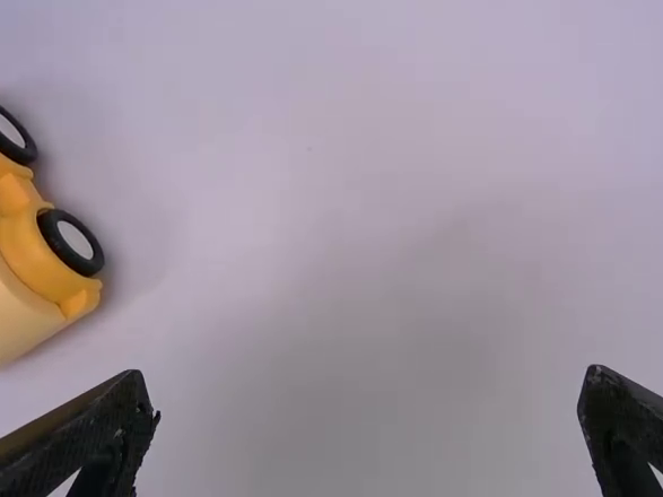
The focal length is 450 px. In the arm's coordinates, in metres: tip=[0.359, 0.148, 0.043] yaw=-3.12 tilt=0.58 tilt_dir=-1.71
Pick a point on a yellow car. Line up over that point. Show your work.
Yellow car: at (51, 254)
Where the gripper would land: (346, 344)
Error right in the image ≈ -0.095 m
Error up in the image ≈ 0.033 m
Image right, in the arm's axes = (cos(yaw), sin(yaw)) = (cos(-3.12), sin(-3.12)) = (-1.000, -0.022)
Image up, in the arm's axes = (-sin(yaw), cos(yaw)) = (0.022, -1.000)
Move = error right * image right + error up * image up = -0.095 * (-1.000, -0.022) + 0.033 * (0.022, -1.000) = (0.096, -0.031) m
New position = tip + move = (0.359, 0.148) + (0.096, -0.031) = (0.455, 0.117) m
Length of the move = sqrt(0.096^2 + (-0.031)^2) = 0.101 m
Lined up to begin with (within 0.02 m)? 0.101 >= 0.02, so no
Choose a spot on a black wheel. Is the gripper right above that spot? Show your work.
Black wheel: at (73, 243)
Where the gripper would land: (346, 344)
Error right in the image ≈ -0.094 m
Error up in the image ≈ 0.038 m
Image right, in the arm's axes = (cos(yaw), sin(yaw)) = (cos(-3.12), sin(-3.12)) = (-1.000, -0.022)
Image up, in the arm's axes = (-sin(yaw), cos(yaw)) = (0.022, -1.000)
Move = error right * image right + error up * image up = -0.094 * (-1.000, -0.022) + 0.038 * (0.022, -1.000) = (0.095, -0.036) m
New position = tip + move = (0.359, 0.148) + (0.095, -0.036) = (0.454, 0.112) m
Length of the move = sqrt(0.095^2 + (-0.036)^2) = 0.102 m
Lined up (within 0.02 m)? 0.102 >= 0.02, so no
